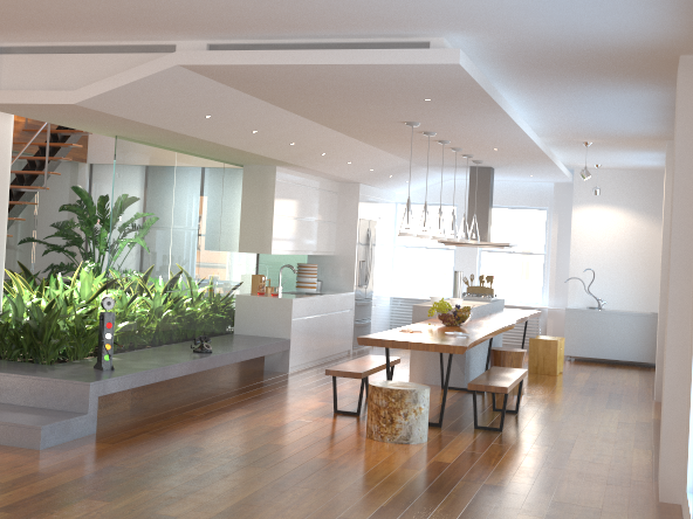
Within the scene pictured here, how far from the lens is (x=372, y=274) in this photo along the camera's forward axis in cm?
1465

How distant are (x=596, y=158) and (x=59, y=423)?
8.55 meters

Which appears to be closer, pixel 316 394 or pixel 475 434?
pixel 475 434

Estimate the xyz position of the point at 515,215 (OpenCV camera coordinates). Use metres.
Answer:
(2.56, -0.67, 15.94)

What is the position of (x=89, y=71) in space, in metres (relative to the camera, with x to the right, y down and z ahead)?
(-1.72, -1.26, 6.83)

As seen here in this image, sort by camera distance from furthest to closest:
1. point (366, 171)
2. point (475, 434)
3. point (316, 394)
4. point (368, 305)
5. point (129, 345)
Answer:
1. point (368, 305)
2. point (366, 171)
3. point (316, 394)
4. point (129, 345)
5. point (475, 434)

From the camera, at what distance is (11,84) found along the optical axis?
699 centimetres

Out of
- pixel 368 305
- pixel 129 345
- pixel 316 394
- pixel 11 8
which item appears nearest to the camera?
pixel 11 8

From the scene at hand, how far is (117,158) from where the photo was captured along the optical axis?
8.79m

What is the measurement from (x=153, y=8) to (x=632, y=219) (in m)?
10.5

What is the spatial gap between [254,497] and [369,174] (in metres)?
7.82

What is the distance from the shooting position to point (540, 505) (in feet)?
20.1

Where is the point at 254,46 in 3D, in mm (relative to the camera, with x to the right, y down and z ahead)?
(-585, -1362, 6545)

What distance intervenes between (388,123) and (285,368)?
11.4ft

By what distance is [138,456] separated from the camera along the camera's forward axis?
6.69m

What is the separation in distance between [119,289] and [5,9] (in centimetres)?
352

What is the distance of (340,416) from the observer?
8.75 m

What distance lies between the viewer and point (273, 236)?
1148 cm

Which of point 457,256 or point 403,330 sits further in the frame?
point 457,256

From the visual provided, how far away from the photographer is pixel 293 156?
34.8 feet

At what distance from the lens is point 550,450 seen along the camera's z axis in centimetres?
787

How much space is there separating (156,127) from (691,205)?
156 inches

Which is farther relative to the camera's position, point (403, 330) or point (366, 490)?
point (403, 330)
